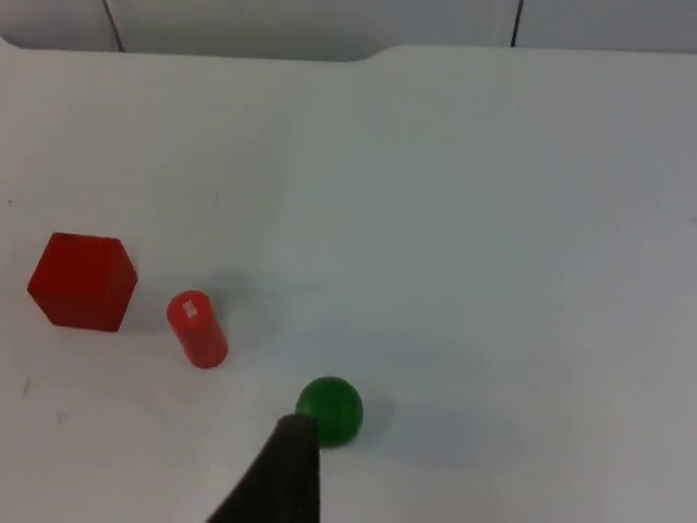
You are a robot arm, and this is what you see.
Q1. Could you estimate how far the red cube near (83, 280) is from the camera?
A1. 45.1 cm

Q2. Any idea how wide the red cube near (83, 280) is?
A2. 6.8 cm

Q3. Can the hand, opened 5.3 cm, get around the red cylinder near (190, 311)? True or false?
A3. true

